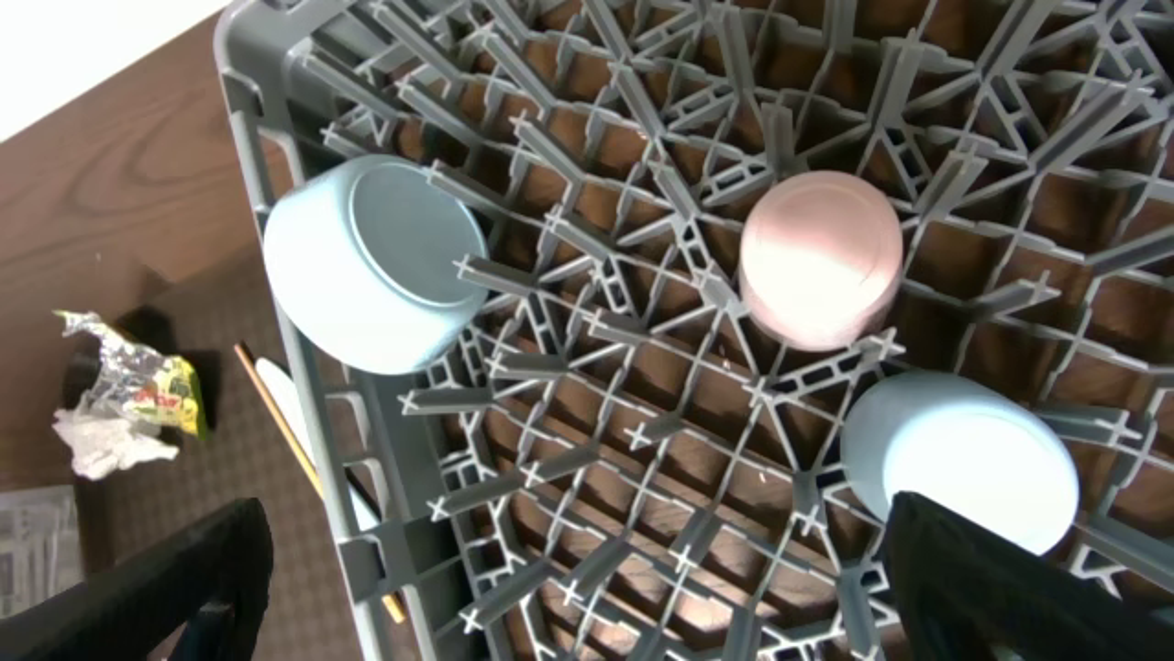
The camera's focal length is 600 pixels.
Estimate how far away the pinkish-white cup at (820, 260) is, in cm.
21.2
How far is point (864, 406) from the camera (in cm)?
26.7
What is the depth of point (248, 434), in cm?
44.4
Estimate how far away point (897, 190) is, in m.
0.30
